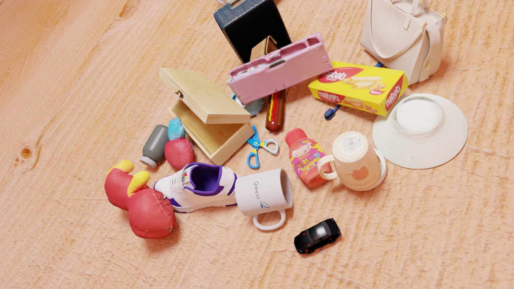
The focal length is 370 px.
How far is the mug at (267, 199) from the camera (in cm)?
76.1
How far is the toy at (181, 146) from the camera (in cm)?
92.3
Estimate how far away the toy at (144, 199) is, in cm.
84.4
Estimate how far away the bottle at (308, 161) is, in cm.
78.7
